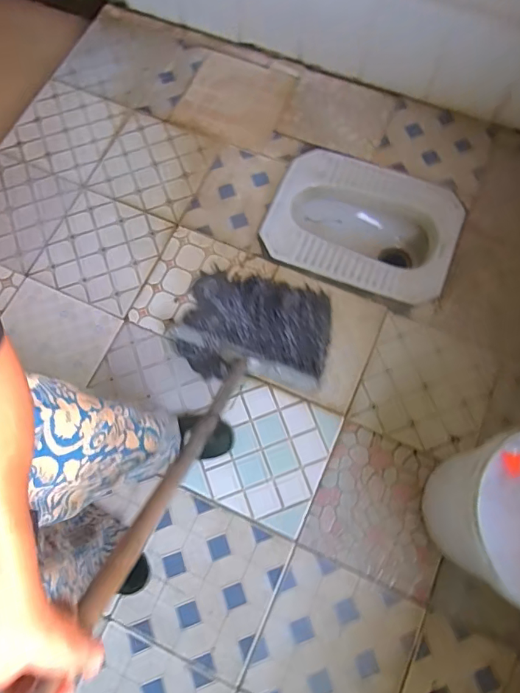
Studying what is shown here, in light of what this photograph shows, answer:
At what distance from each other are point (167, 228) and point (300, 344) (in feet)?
1.616

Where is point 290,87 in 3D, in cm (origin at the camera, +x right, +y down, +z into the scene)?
(9.4, -79.4, 144.1)

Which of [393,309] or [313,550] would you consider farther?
[393,309]

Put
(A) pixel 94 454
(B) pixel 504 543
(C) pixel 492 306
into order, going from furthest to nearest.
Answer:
(C) pixel 492 306
(B) pixel 504 543
(A) pixel 94 454

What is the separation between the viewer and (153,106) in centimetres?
143.4

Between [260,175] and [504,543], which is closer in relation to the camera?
[504,543]

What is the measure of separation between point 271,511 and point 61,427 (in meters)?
0.676

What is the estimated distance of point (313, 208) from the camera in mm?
1344

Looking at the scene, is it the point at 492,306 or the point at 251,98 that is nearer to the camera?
the point at 492,306

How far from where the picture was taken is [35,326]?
1.191 meters

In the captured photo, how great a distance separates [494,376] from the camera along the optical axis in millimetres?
1111

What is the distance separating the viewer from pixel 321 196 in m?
1.330

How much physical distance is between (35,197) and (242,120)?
63.4 cm

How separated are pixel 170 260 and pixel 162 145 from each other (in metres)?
0.381

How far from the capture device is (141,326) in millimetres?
1189

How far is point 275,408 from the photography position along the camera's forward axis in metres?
1.120

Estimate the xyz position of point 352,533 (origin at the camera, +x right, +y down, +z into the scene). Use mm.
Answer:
(202, 409, 1031)

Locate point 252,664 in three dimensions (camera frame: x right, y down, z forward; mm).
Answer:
(-16, 648, 959)

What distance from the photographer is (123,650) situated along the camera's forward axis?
96.9 centimetres

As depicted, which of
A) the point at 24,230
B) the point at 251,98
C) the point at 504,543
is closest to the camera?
the point at 504,543

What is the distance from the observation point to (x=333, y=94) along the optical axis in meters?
1.429

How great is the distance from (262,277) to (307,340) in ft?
0.684

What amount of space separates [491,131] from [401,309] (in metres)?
0.639
